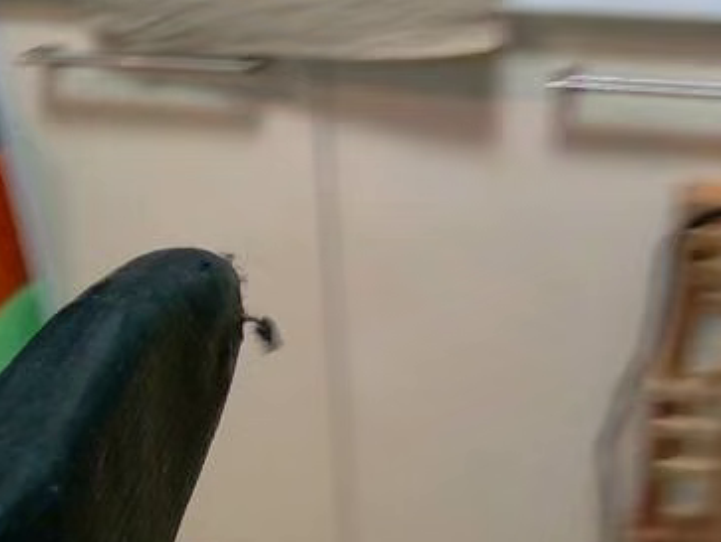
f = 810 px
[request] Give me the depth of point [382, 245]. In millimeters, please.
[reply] Roughly 709 millimeters.
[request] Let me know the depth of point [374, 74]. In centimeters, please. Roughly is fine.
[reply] About 63 centimeters.
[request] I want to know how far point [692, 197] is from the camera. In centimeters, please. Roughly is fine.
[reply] It's roughly 58 centimeters from the lens.
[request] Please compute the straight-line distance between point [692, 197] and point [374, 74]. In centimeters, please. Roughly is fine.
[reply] ~26 centimeters
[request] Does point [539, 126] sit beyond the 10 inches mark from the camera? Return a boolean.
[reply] true
